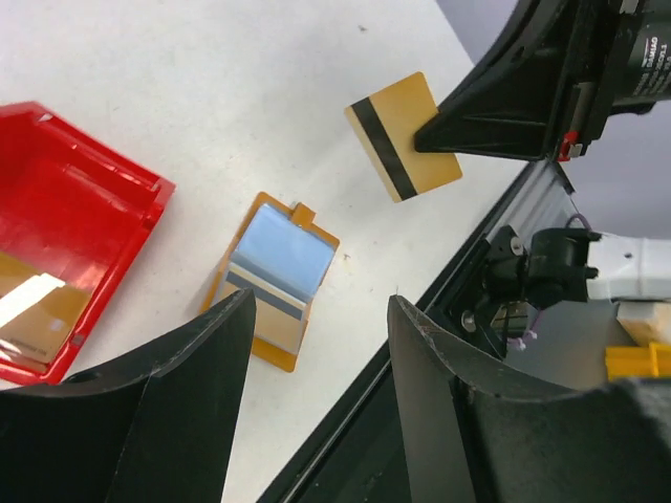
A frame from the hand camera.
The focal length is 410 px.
measured depth of the red bin located at (126, 183) = 34 centimetres
nearest pick (the spot at (455, 449), the spot at (636, 102)) = the spot at (455, 449)
lens-to-spot at (109, 261) distance = 34 centimetres
the spot at (344, 437) observed depth = 43 centimetres
measured depth of the spot at (303, 260) = 42 centimetres
the red bin located at (126, 183) distance from the spot at (561, 260) = 45 centimetres
